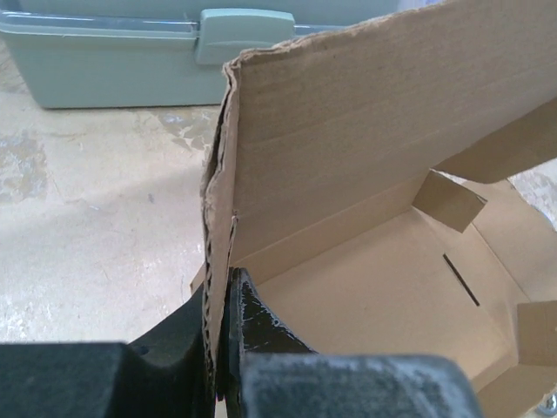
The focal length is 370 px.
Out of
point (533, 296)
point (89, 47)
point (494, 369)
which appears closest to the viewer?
point (89, 47)

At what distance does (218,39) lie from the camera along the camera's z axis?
0.335 metres

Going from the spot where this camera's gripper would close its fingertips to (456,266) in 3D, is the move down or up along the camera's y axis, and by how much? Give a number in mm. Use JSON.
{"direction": "down", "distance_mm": 36}

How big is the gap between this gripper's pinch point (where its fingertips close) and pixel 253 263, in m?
0.147

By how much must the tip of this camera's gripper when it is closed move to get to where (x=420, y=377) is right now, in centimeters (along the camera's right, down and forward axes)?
(3.2, -1.1, -11.4)

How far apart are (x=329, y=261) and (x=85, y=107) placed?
306mm

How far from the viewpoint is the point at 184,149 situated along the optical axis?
0.405 m

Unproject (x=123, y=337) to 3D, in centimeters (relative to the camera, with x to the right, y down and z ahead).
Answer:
(-12.8, 10.5, 29.6)

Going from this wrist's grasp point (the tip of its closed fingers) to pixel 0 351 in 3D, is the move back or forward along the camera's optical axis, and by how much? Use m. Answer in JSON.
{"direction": "back", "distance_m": 0.115}

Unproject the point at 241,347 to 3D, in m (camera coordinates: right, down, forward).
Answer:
(-0.008, 0.028, 0.074)

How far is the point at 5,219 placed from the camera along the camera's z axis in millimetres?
310

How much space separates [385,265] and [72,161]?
33.4 cm

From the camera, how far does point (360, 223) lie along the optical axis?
375mm

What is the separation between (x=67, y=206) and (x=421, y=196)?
36.1cm

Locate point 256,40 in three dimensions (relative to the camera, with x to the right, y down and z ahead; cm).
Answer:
(-2.2, -15.8, 35.0)

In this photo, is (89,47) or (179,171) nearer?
(89,47)

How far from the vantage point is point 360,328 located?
355mm

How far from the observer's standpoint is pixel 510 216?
0.434m

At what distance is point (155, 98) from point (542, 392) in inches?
17.97

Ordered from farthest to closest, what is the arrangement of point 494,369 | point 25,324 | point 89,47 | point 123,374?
point 494,369, point 89,47, point 25,324, point 123,374

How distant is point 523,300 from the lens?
419 millimetres

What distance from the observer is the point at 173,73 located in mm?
374

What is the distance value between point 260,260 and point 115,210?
0.509 feet

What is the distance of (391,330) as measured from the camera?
1.196ft

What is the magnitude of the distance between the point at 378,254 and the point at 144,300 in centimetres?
23.5

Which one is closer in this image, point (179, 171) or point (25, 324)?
point (25, 324)
